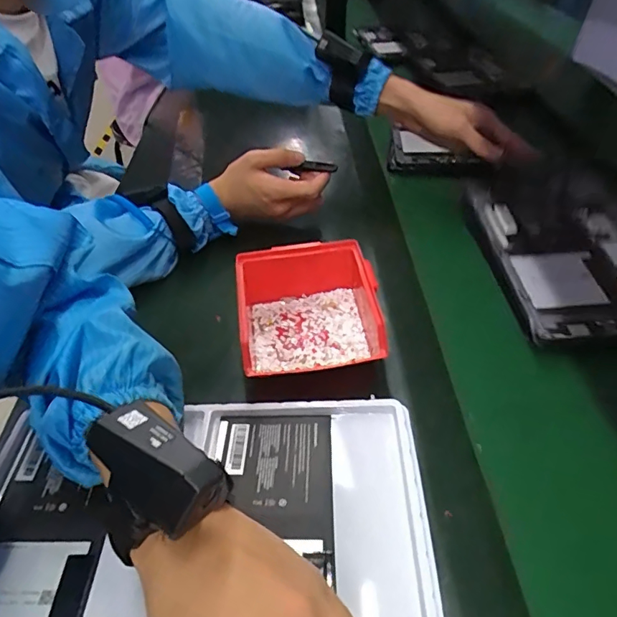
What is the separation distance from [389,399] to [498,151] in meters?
0.382

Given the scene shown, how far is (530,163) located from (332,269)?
34.3 centimetres

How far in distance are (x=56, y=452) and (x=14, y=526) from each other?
0.079 metres

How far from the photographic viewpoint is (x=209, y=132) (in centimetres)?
103.1

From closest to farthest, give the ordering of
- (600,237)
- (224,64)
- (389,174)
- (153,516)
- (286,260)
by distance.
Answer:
(153,516) → (286,260) → (600,237) → (224,64) → (389,174)

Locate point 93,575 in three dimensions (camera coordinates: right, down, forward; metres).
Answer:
(-0.141, 0.175, 0.311)

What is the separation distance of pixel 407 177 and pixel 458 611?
559 mm

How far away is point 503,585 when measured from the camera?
301 mm

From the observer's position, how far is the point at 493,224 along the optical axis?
1.796 feet

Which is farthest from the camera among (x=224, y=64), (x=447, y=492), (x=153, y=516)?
(x=224, y=64)

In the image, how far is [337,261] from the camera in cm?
47.5

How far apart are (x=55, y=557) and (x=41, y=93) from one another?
0.525 metres

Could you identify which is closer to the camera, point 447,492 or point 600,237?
point 447,492

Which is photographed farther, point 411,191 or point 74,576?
point 411,191

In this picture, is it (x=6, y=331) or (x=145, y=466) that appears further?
(x=6, y=331)

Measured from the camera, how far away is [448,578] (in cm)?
30.5

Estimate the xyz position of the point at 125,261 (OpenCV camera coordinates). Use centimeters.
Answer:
(-19.3, -5.0, 49.9)

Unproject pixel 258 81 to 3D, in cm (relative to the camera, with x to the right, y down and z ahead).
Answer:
(-6.6, -30.0, 62.5)

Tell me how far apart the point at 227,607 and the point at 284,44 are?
624 millimetres

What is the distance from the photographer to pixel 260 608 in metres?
0.206

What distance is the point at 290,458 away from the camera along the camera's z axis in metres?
0.364

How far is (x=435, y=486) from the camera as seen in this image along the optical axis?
34.9 cm

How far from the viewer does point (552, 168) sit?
0.648 m
